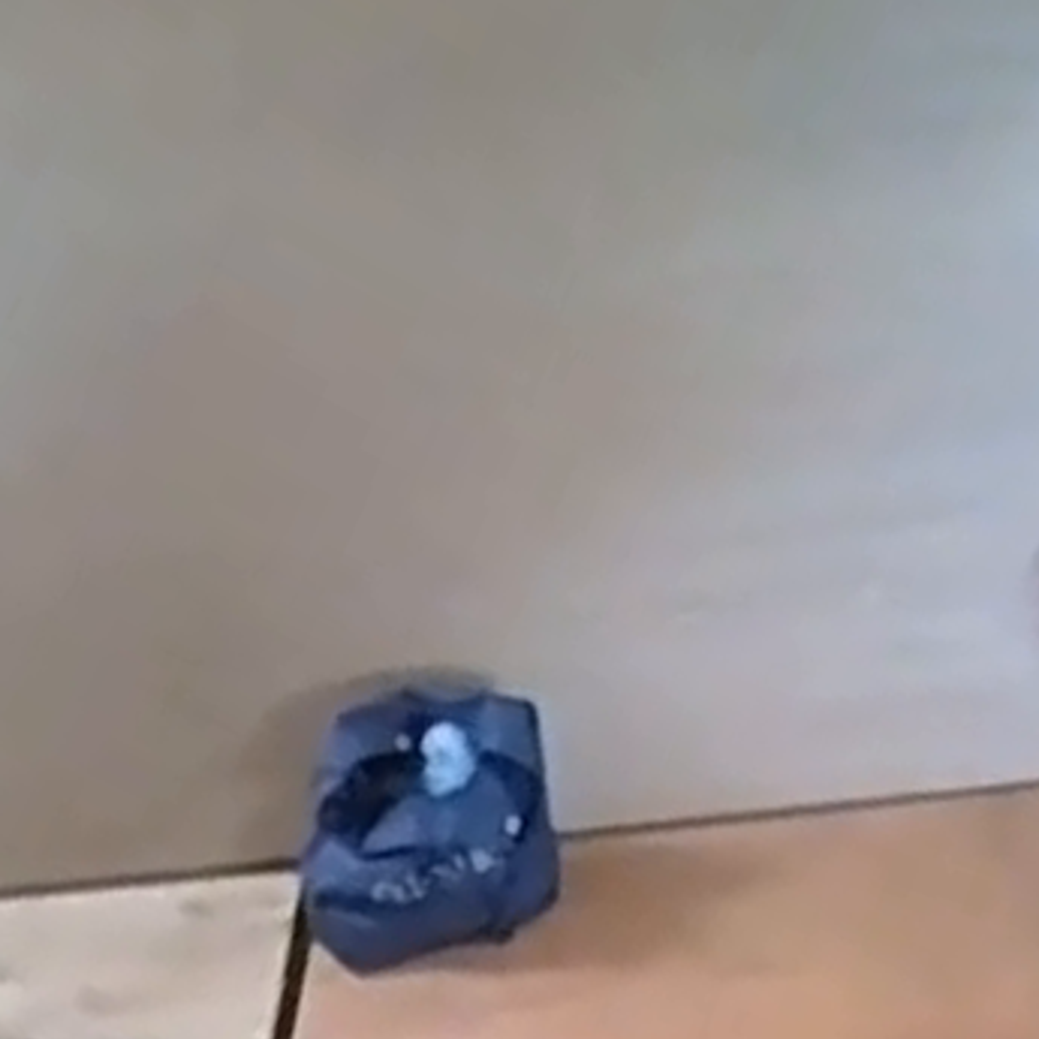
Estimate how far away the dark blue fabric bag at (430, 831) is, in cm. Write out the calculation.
Endpoints: (403, 688), (403, 963)
Actual size ≈ 22.5 cm
Apparent size = 963 − 688 = 275 px
Focal length ≈ 2130 px
Distance = focal length × actual size ÷ apparent size = 2130 × 22.5 ÷ 275 = 174.3 cm
